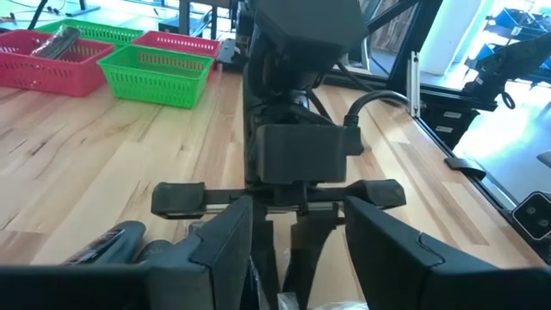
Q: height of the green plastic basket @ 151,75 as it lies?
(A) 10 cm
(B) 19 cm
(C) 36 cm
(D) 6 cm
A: (D)
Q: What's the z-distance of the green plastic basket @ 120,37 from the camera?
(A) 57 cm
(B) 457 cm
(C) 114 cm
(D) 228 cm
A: (A)
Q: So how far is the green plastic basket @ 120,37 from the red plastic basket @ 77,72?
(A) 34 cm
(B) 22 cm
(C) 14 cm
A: (B)
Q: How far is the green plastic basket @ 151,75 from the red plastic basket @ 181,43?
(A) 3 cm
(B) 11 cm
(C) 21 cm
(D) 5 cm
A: (C)
